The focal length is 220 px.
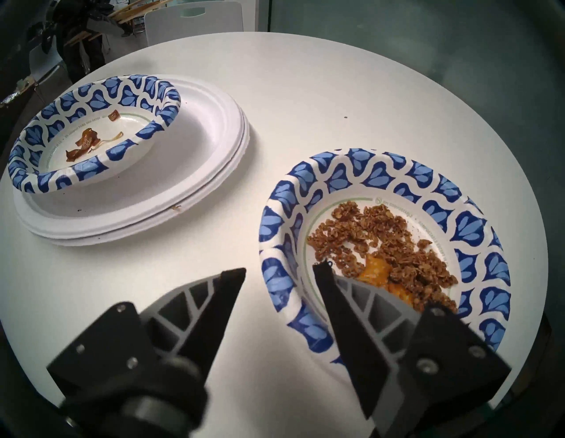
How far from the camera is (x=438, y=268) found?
0.153 meters

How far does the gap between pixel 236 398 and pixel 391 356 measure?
10.0 cm

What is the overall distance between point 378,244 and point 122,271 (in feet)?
0.642

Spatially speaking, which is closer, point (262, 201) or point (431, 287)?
point (431, 287)

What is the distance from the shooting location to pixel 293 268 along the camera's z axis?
0.125 meters

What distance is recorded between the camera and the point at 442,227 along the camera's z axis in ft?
0.551

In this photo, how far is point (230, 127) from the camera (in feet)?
0.707

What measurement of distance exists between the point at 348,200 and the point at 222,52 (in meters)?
0.469

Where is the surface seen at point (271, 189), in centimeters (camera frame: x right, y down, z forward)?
(-0.8, -2.3, 20.2)

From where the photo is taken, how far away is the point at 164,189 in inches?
6.92

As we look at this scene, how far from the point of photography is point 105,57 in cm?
255.8

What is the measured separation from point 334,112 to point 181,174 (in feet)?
0.758

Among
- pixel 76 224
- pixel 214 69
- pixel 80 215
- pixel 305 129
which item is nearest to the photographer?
pixel 76 224

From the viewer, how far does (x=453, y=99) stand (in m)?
0.414

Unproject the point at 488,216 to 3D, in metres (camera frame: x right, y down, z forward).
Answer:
(0.240, 0.004, 0.208)

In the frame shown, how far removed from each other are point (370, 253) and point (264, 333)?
0.316ft

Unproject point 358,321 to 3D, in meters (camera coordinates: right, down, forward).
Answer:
(0.028, 0.038, 0.072)

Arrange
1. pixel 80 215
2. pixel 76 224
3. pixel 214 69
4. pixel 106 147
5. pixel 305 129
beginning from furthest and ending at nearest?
1. pixel 214 69
2. pixel 305 129
3. pixel 106 147
4. pixel 80 215
5. pixel 76 224

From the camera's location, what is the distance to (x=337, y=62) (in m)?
0.448

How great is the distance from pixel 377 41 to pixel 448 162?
67.3cm

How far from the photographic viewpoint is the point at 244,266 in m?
0.155

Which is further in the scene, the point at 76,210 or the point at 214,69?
the point at 214,69

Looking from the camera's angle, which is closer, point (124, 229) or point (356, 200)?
point (124, 229)
